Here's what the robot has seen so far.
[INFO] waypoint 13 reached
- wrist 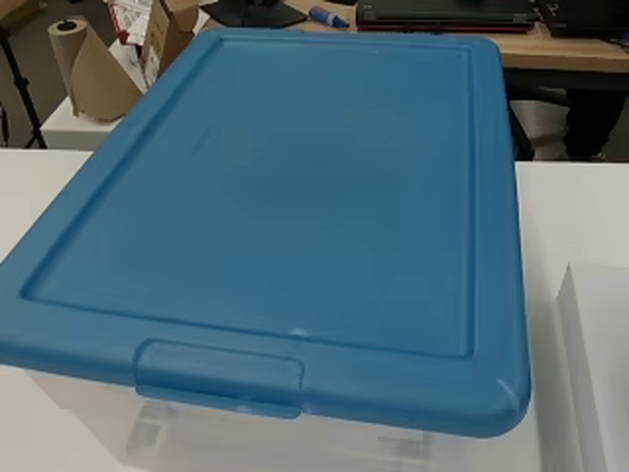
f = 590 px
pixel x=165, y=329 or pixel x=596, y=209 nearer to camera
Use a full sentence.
Pixel x=165, y=329 and pixel x=596, y=209 differ in depth, and the closer of them is pixel x=165, y=329.
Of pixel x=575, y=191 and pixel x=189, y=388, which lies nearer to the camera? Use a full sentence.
Weighing pixel x=575, y=191 against pixel x=189, y=388 for camera distance, the nearer is pixel x=189, y=388.
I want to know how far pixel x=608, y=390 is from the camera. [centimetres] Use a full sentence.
From where the picture was taken, pixel x=608, y=390 is about 46.2 cm away.
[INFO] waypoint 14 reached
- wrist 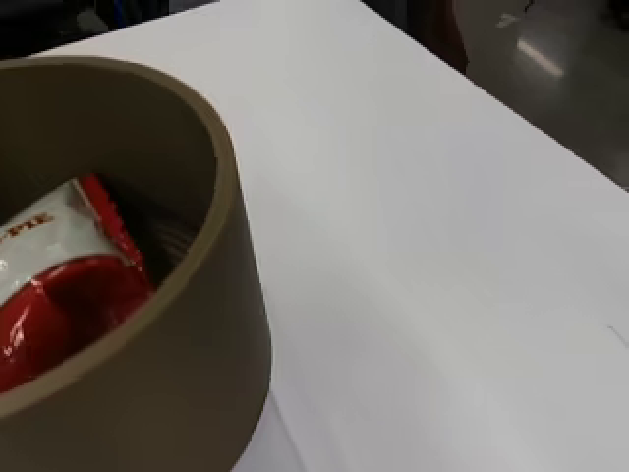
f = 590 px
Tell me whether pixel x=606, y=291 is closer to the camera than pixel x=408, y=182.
Yes.
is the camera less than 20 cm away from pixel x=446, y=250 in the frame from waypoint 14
No.
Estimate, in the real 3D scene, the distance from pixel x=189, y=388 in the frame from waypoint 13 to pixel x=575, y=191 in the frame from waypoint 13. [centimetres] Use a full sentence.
The segment joining pixel x=189, y=388 in the frame from waypoint 13 and pixel x=575, y=191 in the frame from waypoint 13 has a length of 58.0 cm.
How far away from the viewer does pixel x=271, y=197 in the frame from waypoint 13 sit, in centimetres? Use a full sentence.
Pixel x=271, y=197 in the frame from waypoint 13 appears at a camera distance of 41.3 cm.
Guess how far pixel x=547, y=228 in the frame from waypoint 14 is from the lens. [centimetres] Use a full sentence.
Pixel x=547, y=228 in the frame from waypoint 14 appears at a camera distance of 39.0 cm.
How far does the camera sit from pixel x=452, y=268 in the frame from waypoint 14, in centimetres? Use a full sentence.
Pixel x=452, y=268 in the frame from waypoint 14 appears at a camera distance of 37.2 cm.
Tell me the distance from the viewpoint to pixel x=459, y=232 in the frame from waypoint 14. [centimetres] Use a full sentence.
Looking through the camera, pixel x=459, y=232 in the frame from waypoint 14 is about 39.1 cm away.
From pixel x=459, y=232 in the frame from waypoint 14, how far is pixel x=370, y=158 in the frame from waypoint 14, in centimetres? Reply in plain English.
Straight-line distance, pixel x=459, y=232 in the frame from waypoint 14 to pixel x=370, y=158 in the frame from waypoint 14: 9.5 cm.
